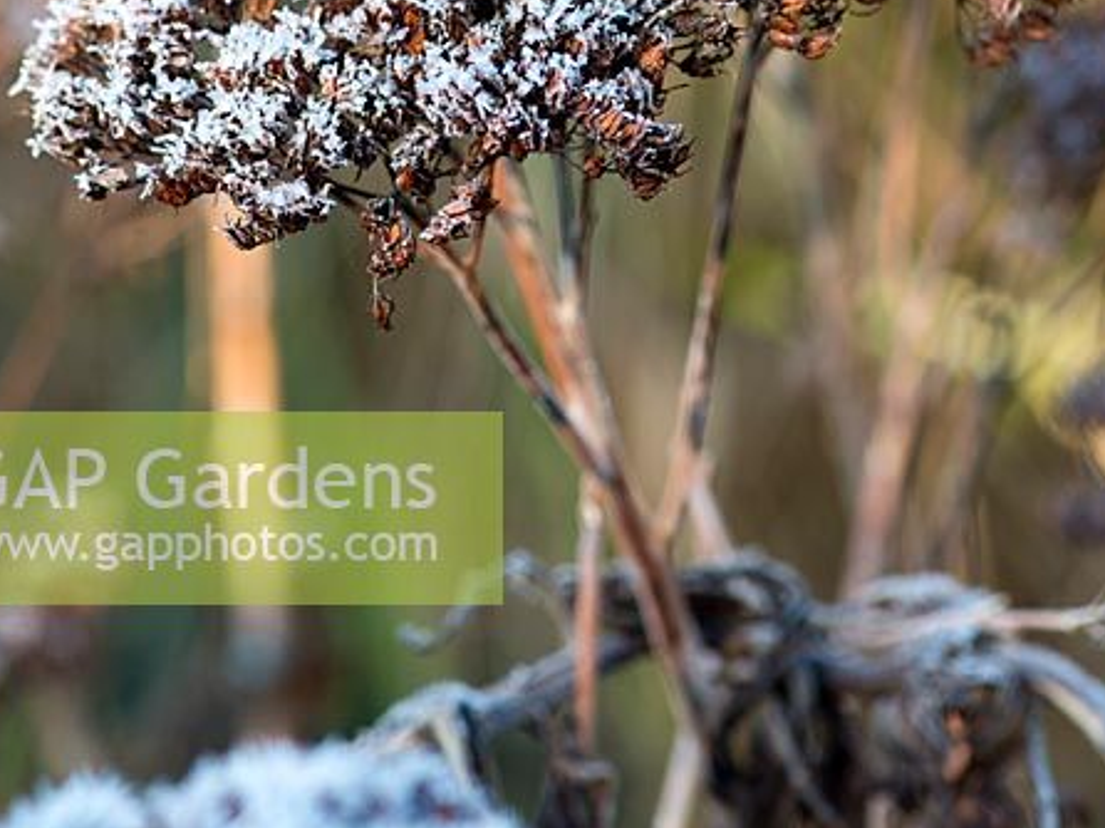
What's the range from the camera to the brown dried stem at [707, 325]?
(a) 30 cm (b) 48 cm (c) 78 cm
a

